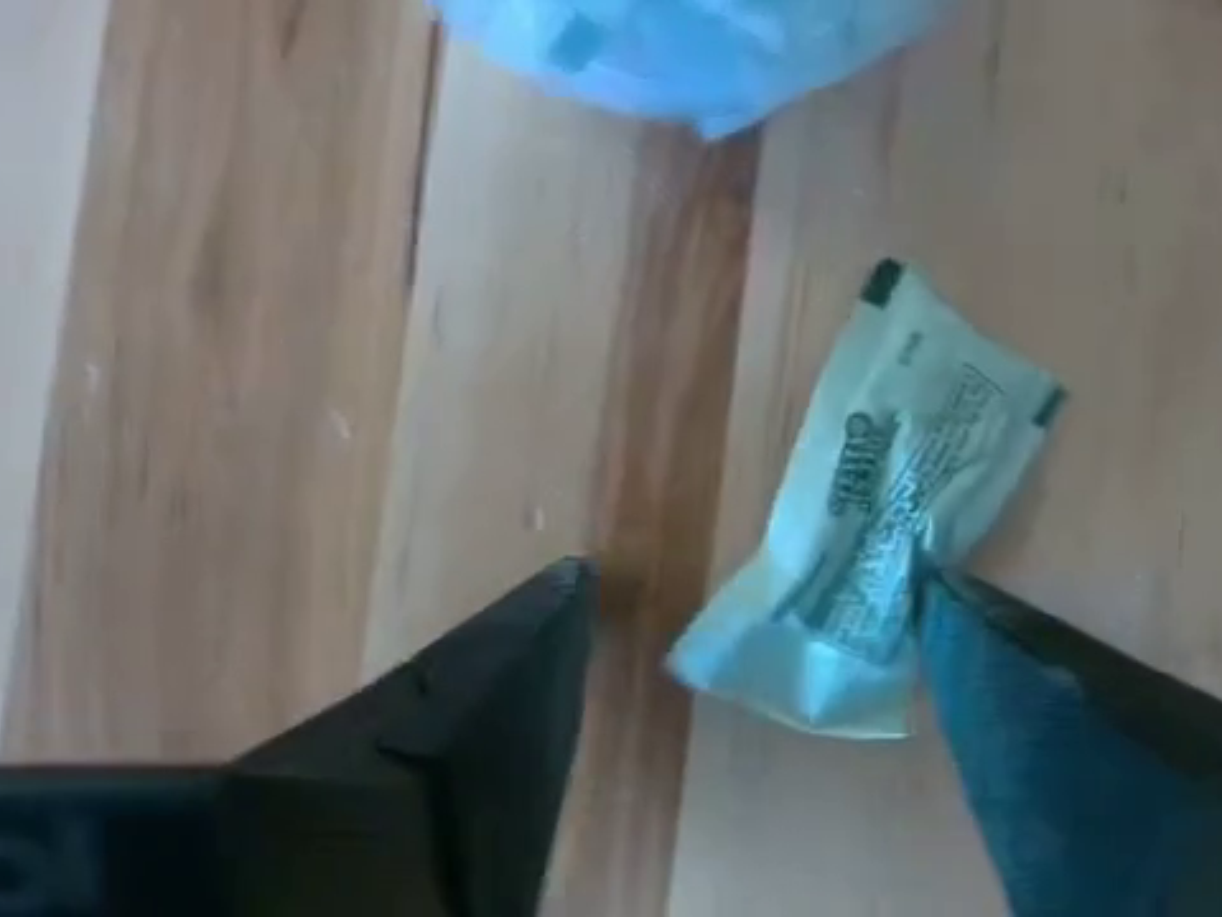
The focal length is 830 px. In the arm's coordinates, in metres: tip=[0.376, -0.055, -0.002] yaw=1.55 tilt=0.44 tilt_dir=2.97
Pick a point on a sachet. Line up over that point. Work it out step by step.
Sachet: pixel (803, 668)
Spot straight below the gripper: (769, 611)
Error right in the image ≈ 0.004 m
Error up in the image ≈ -0.007 m
Image right, in the arm's axes = (cos(yaw), sin(yaw)) = (cos(1.55), sin(1.55)) = (0.021, 1.000)
Image up, in the arm's axes = (-sin(yaw), cos(yaw)) = (-1.000, 0.021)
Move = error right × image right + error up × image up = 0.004 × (0.021, 1.000) + (-0.007) × (-1.000, 0.021) = (0.007, 0.004) m
Goal = tip + move = (0.376, -0.055) + (0.007, 0.004) = (0.383, -0.051) m
Length of the move = √(0.007² + 0.004²) = 0.008 m
Lined up to begin with (within 0.02 m)? 0.008 < 0.02, so yes
